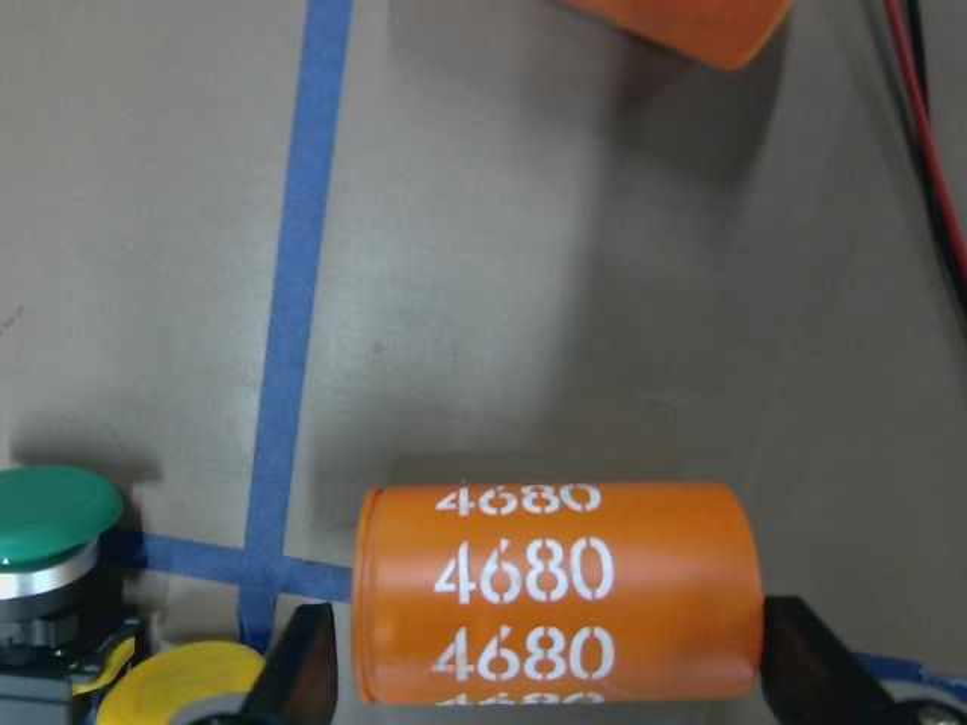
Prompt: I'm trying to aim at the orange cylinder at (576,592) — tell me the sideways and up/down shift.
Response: right by 0.4cm / up by 1.9cm

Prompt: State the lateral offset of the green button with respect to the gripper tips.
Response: left by 10.8cm

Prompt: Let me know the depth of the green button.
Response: around 15.4cm

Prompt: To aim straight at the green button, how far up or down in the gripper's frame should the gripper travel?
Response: up by 2.6cm

